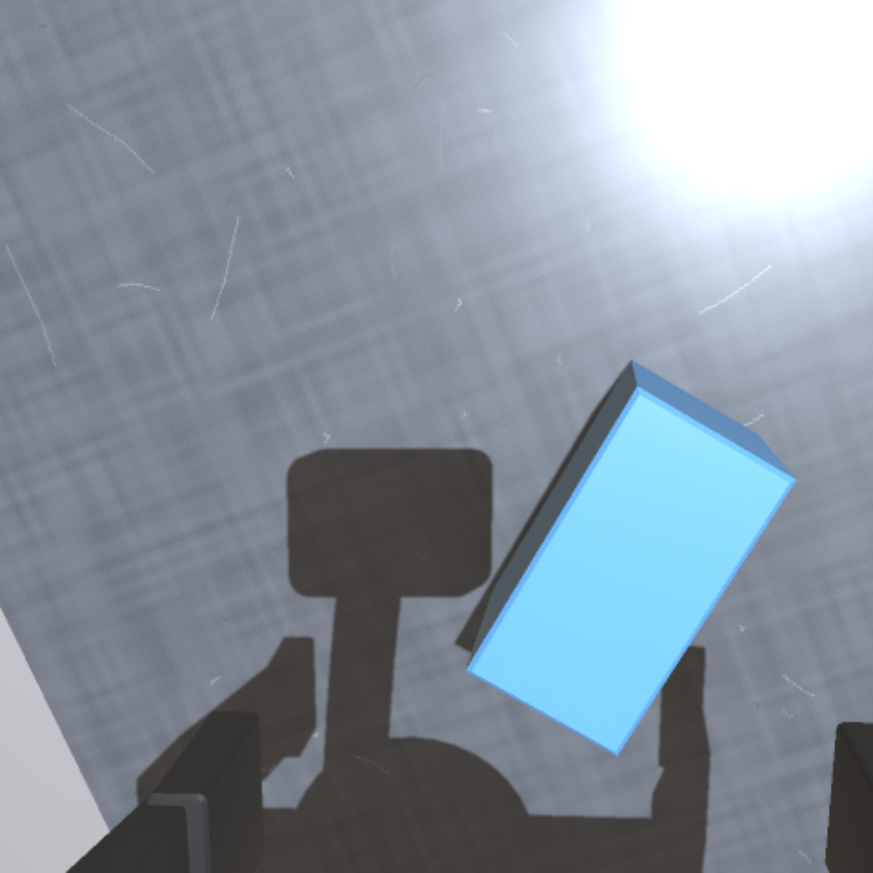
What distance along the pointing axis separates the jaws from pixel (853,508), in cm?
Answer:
10.3 cm
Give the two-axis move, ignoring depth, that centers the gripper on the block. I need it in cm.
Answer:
1.6 cm to the right, 2.0 cm up
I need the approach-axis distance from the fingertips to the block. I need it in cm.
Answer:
5.2 cm
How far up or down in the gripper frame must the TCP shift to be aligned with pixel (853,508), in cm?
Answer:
1.7 cm up
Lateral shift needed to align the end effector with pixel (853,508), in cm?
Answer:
7.7 cm to the right
